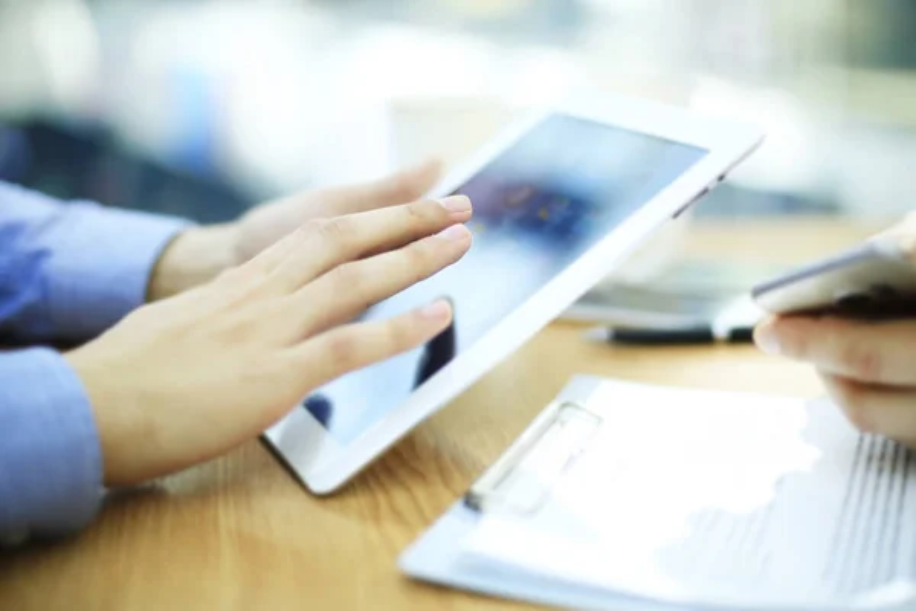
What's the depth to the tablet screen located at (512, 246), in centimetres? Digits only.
67.9
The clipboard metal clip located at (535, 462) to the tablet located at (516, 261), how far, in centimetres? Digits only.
10.4
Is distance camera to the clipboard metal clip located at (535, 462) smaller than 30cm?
no
